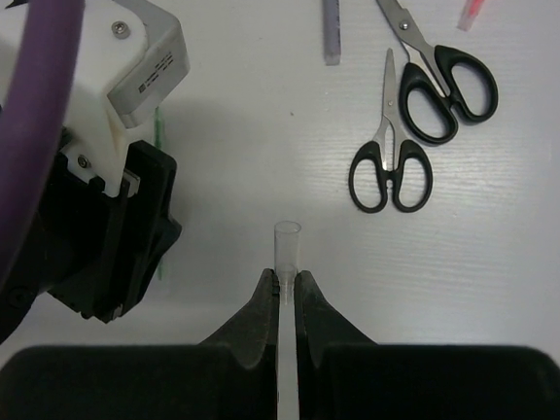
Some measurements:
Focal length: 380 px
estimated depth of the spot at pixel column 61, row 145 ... 15 centimetres.
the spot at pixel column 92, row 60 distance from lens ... 12 centimetres.
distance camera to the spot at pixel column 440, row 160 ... 27 centimetres.
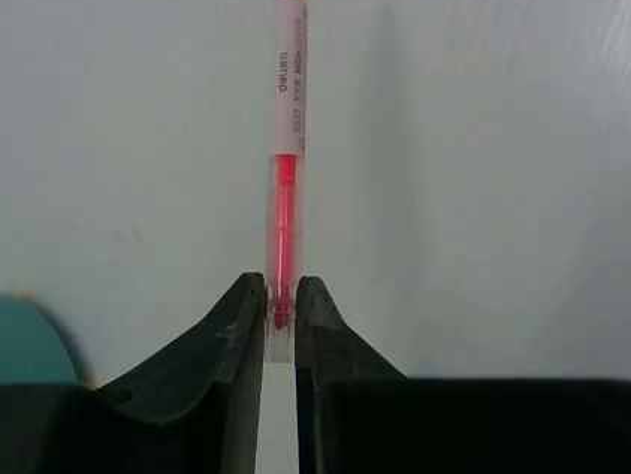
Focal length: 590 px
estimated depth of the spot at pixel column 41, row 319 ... 37 centimetres.
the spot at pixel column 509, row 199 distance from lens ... 25 centimetres.
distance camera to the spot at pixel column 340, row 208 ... 28 centimetres.
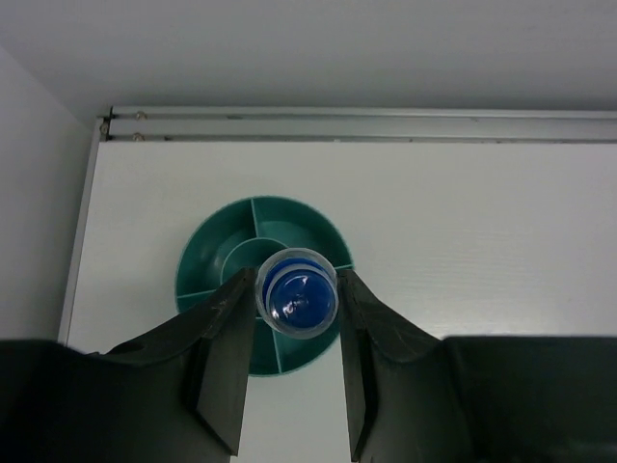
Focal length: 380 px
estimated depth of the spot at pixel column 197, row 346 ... 8 centimetres.
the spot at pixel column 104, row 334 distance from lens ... 39 centimetres.
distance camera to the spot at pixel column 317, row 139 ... 46 centimetres.
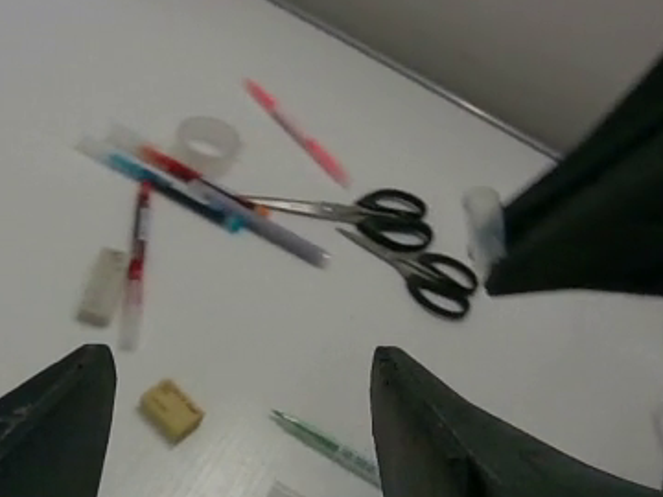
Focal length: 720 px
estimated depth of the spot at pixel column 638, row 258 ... 21 centimetres.
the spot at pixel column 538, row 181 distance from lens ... 21 centimetres.
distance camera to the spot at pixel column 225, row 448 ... 41 centimetres.
